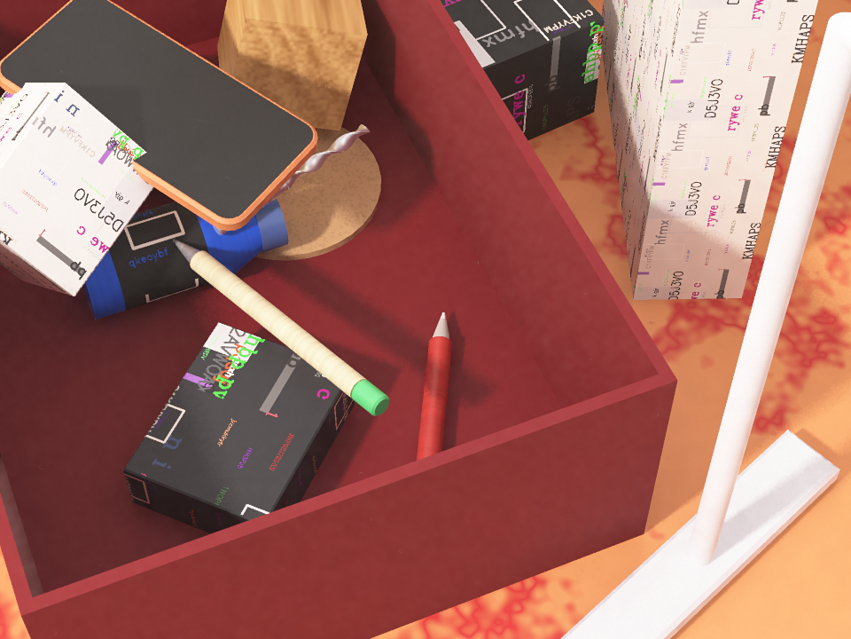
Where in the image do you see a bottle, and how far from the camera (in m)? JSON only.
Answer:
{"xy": [162, 264], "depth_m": 0.772}

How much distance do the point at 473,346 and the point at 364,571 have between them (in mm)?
170

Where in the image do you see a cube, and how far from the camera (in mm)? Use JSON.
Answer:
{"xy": [296, 53], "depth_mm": 810}

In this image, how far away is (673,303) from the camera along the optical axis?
31.69 inches

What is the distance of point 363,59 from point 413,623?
34.3cm

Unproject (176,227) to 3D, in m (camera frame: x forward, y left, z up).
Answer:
(0.774, 0.118, 0.044)

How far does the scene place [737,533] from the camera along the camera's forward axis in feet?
2.340

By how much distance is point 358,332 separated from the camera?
79.0 cm

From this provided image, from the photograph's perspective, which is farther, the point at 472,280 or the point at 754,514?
the point at 472,280

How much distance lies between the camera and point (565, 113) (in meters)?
0.870

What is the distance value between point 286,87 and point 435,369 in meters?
0.171

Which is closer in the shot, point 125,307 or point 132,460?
point 132,460

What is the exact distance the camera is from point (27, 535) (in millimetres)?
722

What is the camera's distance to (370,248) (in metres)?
0.822

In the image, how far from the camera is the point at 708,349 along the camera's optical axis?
0.788 metres

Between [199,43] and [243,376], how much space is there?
25.3cm

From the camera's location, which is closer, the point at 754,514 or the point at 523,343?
the point at 754,514

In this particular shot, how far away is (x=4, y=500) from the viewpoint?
0.621 meters

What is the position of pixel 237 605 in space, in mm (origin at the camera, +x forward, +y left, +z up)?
(627, 73, -110)
